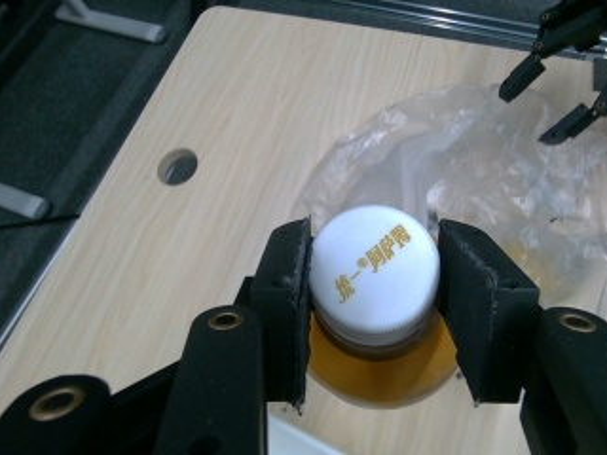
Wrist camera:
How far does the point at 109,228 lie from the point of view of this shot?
The camera is 48.1 cm from the point at 109,228.

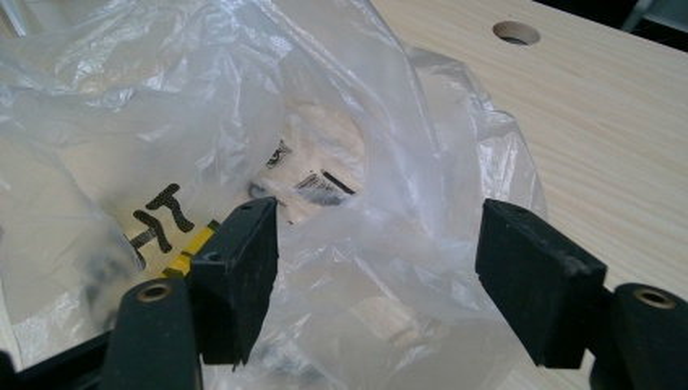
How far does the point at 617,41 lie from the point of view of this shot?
The camera is 36.4 cm from the point at 617,41.

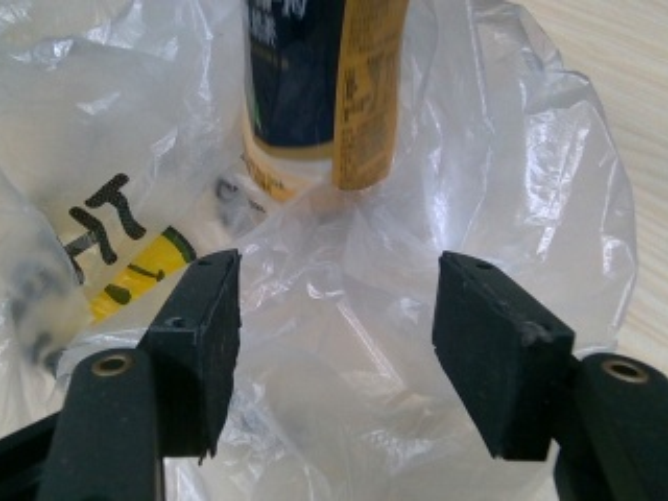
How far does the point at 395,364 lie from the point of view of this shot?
The camera is 15.3 cm from the point at 395,364.

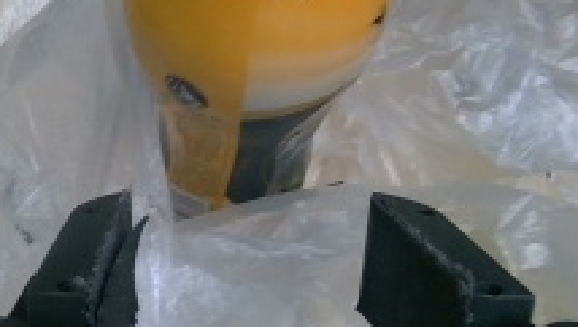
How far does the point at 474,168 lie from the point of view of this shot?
The camera is 23.0 cm from the point at 474,168.

